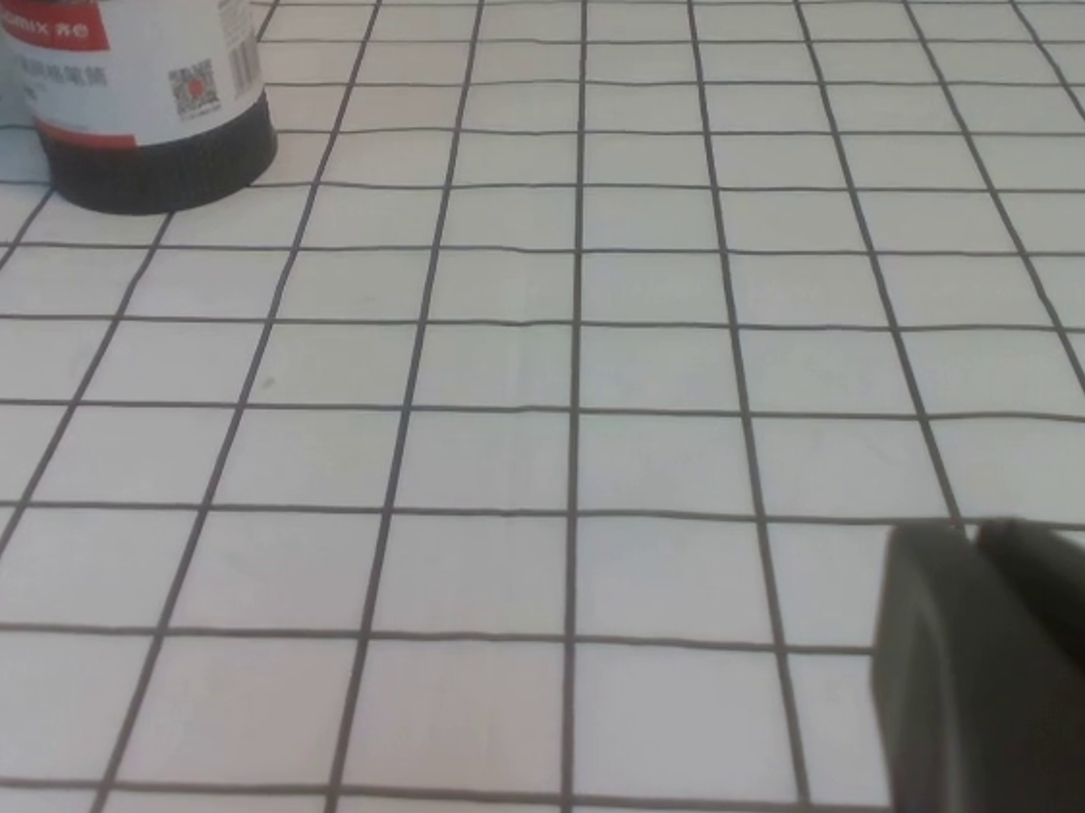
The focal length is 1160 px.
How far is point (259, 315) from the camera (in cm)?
36.8
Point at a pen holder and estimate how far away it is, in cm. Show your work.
Position in the image: (138, 70)
Edge pixels: (16, 69), (254, 21)
Apparent size = √((254 - 16)² + (69 - 21)²) = 243 px
Actual size ≈ 7.9 cm
Distance = focal length · actual size / apparent size = 1160 · 7.9 / 243 = 37.7 cm
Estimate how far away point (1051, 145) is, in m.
0.430
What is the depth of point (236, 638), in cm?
27.5
